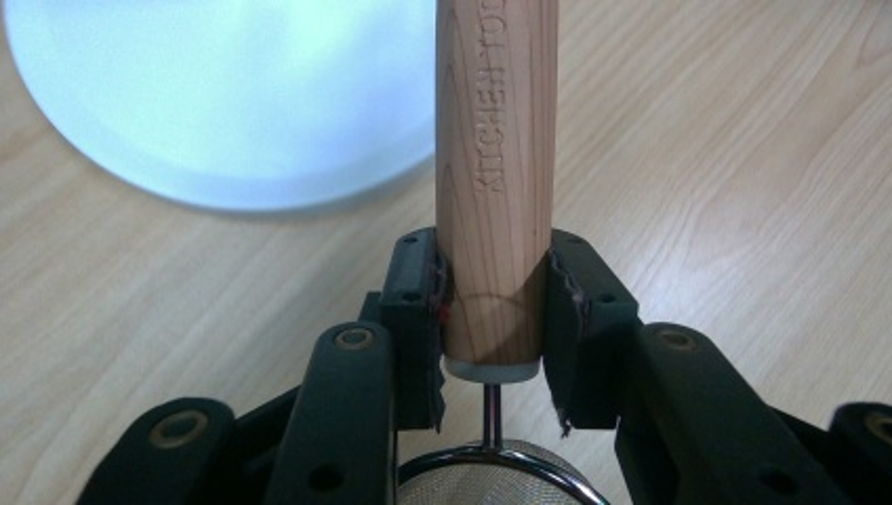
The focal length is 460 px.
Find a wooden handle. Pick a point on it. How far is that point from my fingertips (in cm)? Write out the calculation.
Where the fingertips would meet: pixel (486, 260), depth ~ 11.2 cm
Wooden handle: pixel (495, 200), depth ~ 8.7 cm
Forward = object depth - fingertip depth = 8.7 - 11.2 = -2.5 cm
Right of the fingertips ~ -0.1 cm
Down from the fingertips ~ -1.2 cm
Total distance = sqrt(forward**2 + right**2 + down**2) = sqrt((-2.5)**2 + (-0.1)**2 + (-1.2)**2) = 2.8 cm
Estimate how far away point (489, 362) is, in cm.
9.0
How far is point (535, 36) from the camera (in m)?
0.08
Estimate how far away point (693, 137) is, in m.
0.19
